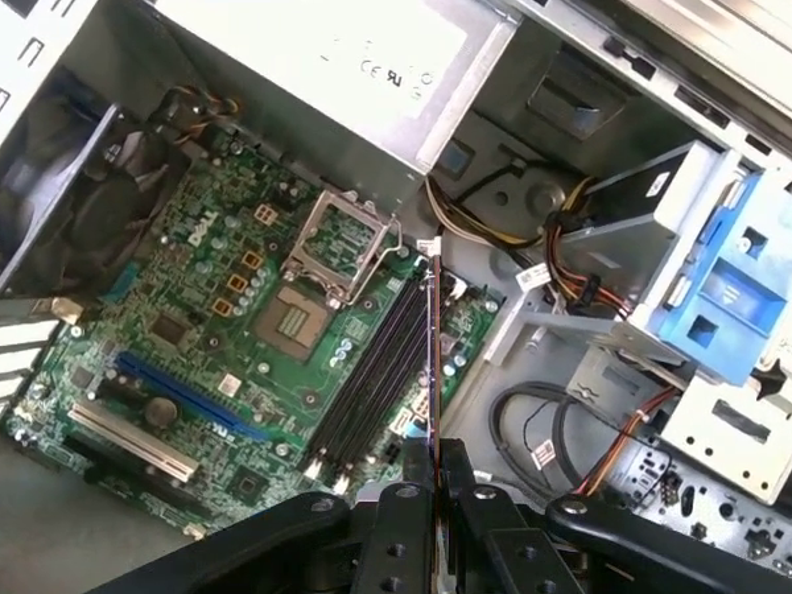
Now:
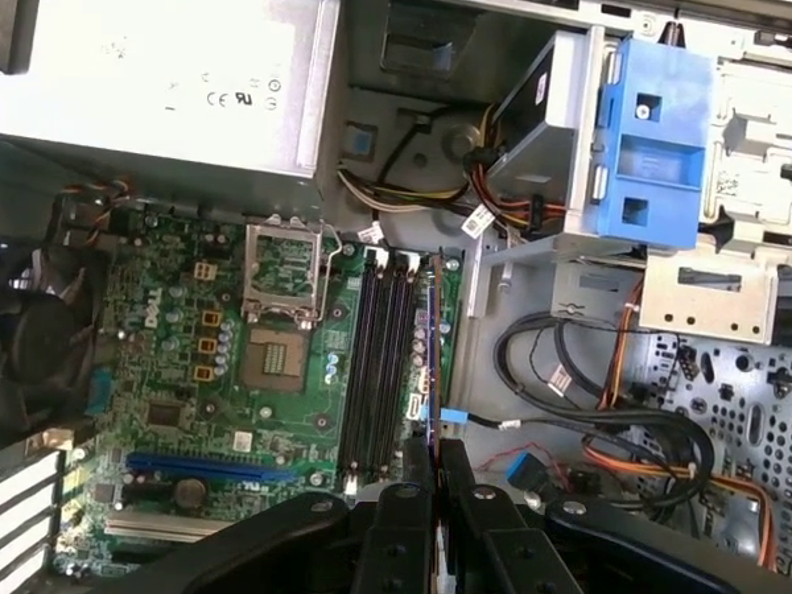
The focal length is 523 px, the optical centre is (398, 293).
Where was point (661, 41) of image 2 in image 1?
[787, 189]
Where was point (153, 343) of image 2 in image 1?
[188, 260]
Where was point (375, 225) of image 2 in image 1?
[437, 239]
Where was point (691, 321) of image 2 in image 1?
[708, 452]
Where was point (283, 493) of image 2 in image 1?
[245, 449]
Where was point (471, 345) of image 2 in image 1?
[475, 386]
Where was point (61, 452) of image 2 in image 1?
[61, 322]
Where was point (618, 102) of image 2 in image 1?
[726, 226]
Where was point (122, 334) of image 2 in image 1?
[164, 239]
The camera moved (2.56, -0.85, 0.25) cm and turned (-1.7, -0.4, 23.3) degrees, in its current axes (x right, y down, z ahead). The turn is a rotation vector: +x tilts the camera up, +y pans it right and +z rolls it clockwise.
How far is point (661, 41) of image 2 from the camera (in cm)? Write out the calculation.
Match in image 1: (787, 189)
Lens distortion: small
With the camera's turn undone = (787, 189) rotated by (1.7, 0.4, -23.3) degrees = (720, 24)
Parallax in x = 720 - 661 = 59 px
Pixels from centre = 720 - 398 = 322 px
Depth = (focal length × move right - pixels from centre × move ahead) / parallax = (523 × 2.56 - 322 × 0.25) / 59 = (1338.88 - 80.5) / 59 = 1258.38 / 59 = 21.3 cm
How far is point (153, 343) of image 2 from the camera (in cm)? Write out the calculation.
Match in image 1: (188, 260)
Lens distortion: small
With the camera's turn undone = (188, 260) rotated by (1.7, 0.4, -23.3) degrees = (193, 330)
Parallax in x = 193 - 153 = 40 px
Pixels from centre = 193 - 398 = -205 px
Depth = (focal length × move right - pixels from centre × move ahead) / parallax = (523 × 2.56 - (-205) × 0.25) / 40 = (1338.88 - (-51.25)) / 40 = 1390.13 / 40 = 34.8 cm
